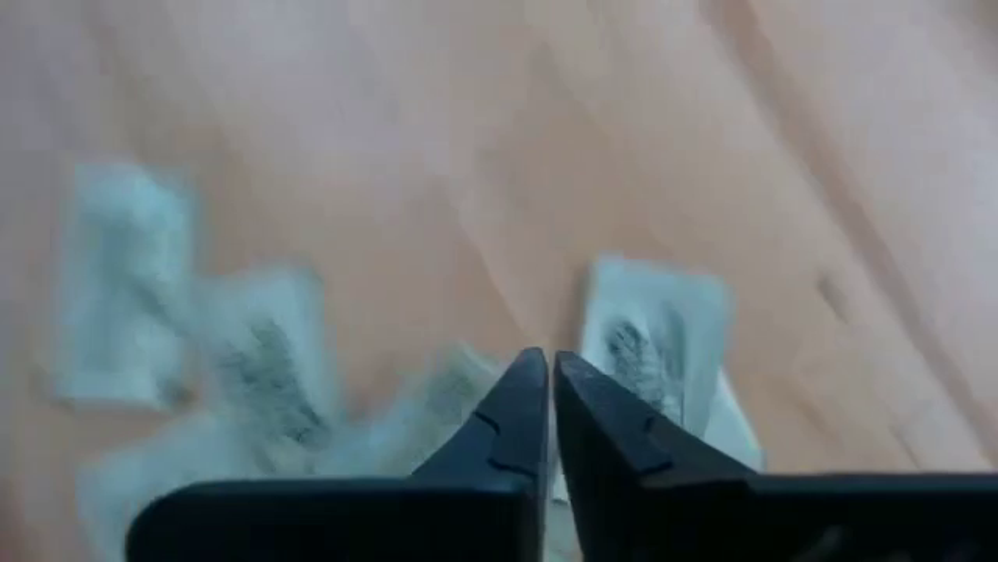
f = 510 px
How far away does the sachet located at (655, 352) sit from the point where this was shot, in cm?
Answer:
approximately 12.8 centimetres
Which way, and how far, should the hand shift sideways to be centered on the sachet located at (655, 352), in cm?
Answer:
right: 2.6 centimetres
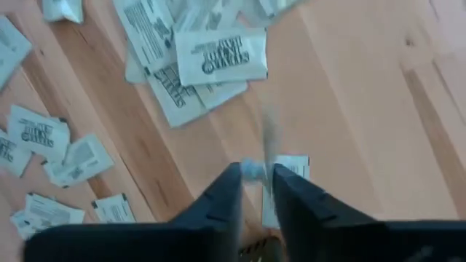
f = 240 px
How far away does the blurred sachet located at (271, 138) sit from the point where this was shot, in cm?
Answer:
approximately 17.8 centimetres
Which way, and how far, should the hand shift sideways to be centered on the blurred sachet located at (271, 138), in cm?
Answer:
right: 1.4 centimetres
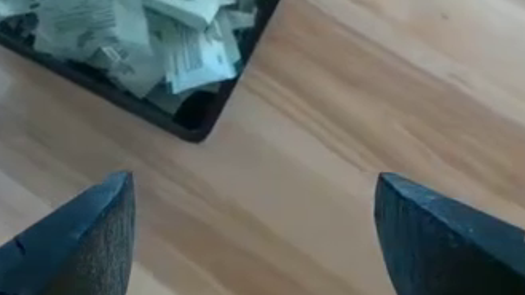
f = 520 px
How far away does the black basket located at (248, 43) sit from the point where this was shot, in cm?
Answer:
approximately 22.9 centimetres
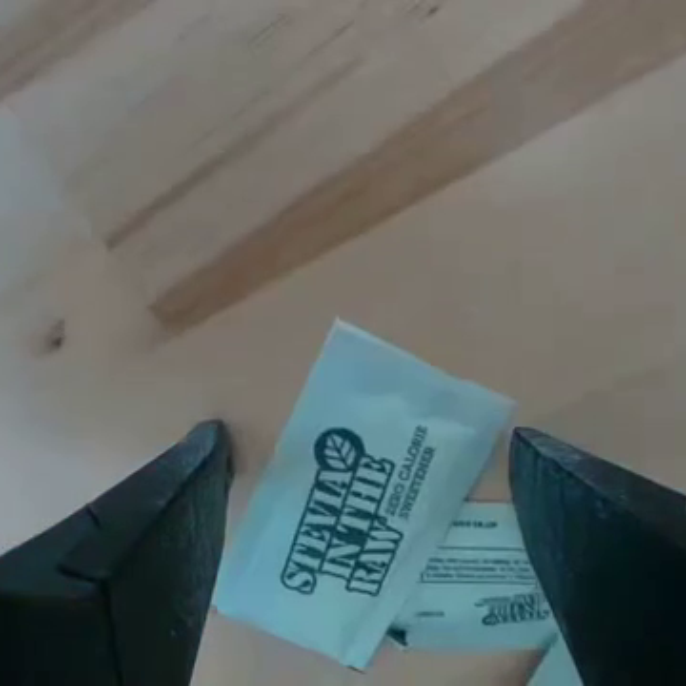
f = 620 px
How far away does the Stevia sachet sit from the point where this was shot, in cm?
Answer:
approximately 11.2 centimetres
